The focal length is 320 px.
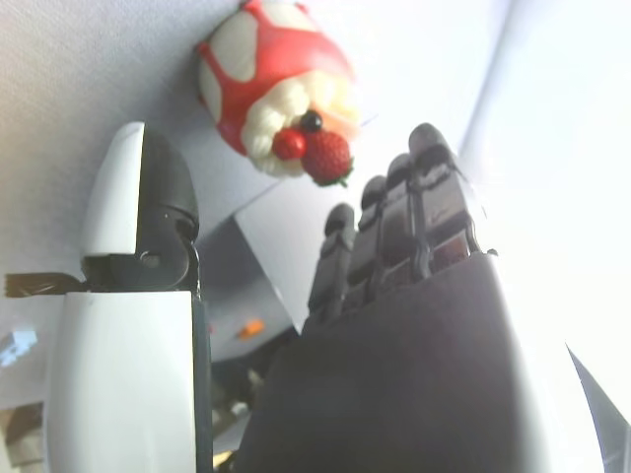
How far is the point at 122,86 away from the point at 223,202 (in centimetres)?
11.1

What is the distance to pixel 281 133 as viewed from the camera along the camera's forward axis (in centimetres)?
12.1

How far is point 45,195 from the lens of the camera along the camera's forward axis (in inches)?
6.00

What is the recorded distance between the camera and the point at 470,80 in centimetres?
29.2

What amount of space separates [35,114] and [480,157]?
41.3cm

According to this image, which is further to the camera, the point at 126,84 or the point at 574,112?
the point at 574,112

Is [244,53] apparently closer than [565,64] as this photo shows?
Yes

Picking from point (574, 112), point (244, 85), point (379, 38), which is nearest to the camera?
point (244, 85)

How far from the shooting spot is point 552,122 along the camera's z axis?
0.294 metres

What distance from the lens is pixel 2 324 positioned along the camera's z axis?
0.218 metres

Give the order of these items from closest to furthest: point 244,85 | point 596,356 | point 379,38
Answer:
point 244,85 < point 379,38 < point 596,356

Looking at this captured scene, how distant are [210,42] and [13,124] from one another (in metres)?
0.081

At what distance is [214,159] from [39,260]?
0.118 meters

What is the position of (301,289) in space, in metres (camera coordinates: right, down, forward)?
(-0.026, 0.027, 0.230)

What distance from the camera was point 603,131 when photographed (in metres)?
0.267

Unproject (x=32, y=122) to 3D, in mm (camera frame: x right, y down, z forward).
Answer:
(-118, -50, 122)

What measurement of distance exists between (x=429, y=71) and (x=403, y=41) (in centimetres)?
5.3

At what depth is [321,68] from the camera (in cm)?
12.3

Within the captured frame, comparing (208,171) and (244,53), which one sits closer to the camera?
(244,53)

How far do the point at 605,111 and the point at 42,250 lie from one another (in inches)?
15.87

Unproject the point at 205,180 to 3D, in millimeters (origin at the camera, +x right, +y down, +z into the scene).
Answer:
(-83, -45, 206)

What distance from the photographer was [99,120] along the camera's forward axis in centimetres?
13.7

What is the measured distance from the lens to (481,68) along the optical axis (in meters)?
0.285
